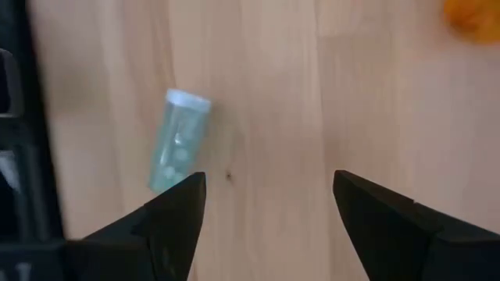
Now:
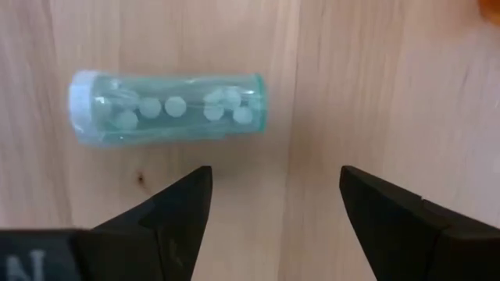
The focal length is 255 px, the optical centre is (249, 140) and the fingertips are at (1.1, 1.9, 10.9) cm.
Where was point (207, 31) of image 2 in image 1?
[263, 77]
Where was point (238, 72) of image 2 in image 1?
[284, 101]
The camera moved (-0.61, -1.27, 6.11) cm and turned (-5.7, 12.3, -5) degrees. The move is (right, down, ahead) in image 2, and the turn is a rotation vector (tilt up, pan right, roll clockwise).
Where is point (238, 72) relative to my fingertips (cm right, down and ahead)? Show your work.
Same point in image 1: (284, 101)
Lens distortion: small
With the camera's turn undone = (284, 101) rotated by (5.7, -12.3, 5) degrees = (234, 76)
Shift in x = 234 − 238 = -4 px, too small to triangulate
Estimated depth ≈ 10.4 cm
Right of the camera = (x − centre x) × depth ÷ focal length = (238 − 249) × 10.4 ÷ 255 = -0.4 cm
Down from the camera = (y − centre y) × depth ÷ focal length = (72 − 140) × 10.4 ÷ 255 = -2.8 cm
Offset = (right, down, depth) − fingertips = (-0.4, -2.8, 10.4) − (1.1, 1.9, 10.9) = (-1.5, -4.7, -0.5) cm
Between the fingers? no
